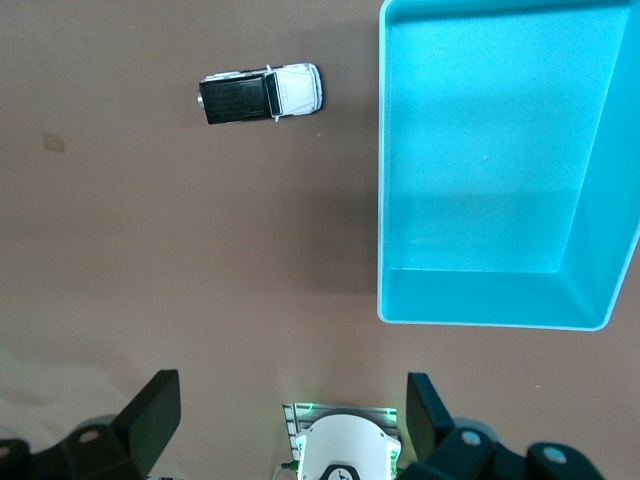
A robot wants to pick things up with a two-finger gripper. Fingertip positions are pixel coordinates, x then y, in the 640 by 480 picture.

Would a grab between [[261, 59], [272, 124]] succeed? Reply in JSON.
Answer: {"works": true}

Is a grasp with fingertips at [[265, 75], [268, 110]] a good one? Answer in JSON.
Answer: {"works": false, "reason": "too_narrow"}

